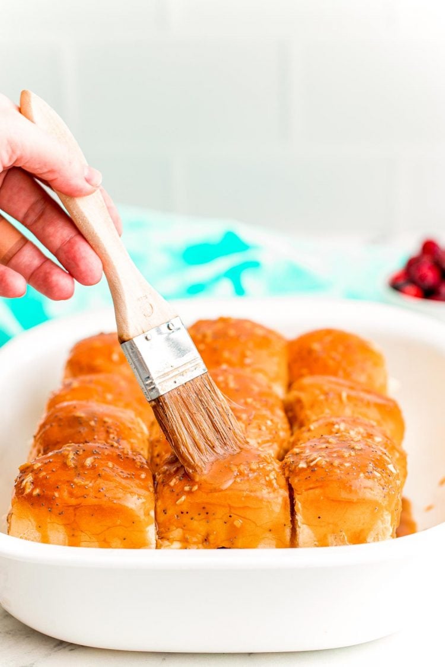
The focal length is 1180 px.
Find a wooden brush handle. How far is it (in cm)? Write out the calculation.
Pixel: (104, 238)
Endpoints: (26, 90), (148, 328)
Span in the image = sqrt((148 - 26)^2 + (328 - 90)^2) = 267 px
Actual span: about 12.1 cm
Distance = focal length * actual span / span in the image = 1180 * 12.1 / 267 = 53.5 cm
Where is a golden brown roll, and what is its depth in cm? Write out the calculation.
Pixel: (85, 498)
Endpoints: (13, 498), (153, 500)
Span in the image = sqrt((153 - 13)^2 + (500 - 498)^2) = 140 px
Actual span: about 6.0 cm
Distance = focal length * actual span / span in the image = 1180 * 6.0 / 140 = 50.6 cm
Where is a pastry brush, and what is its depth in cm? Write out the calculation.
Pixel: (151, 330)
Endpoints: (25, 90), (215, 458)
Span in the image = sqrt((215 - 25)^2 + (458 - 90)^2) = 414 px
Actual span: about 18.4 cm
Distance = focal length * actual span / span in the image = 1180 * 18.4 / 414 = 52.4 cm
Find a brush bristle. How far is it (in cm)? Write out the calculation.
Pixel: (199, 423)
Endpoints: (178, 386), (216, 459)
Span in the image = sqrt((216 - 178)^2 + (459 - 386)^2) = 82 px
Actual span: about 3.6 cm
Distance = focal length * actual span / span in the image = 1180 * 3.6 / 82 = 51.8 cm
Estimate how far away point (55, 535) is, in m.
0.506
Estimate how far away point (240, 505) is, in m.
0.509
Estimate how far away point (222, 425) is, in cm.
52.9
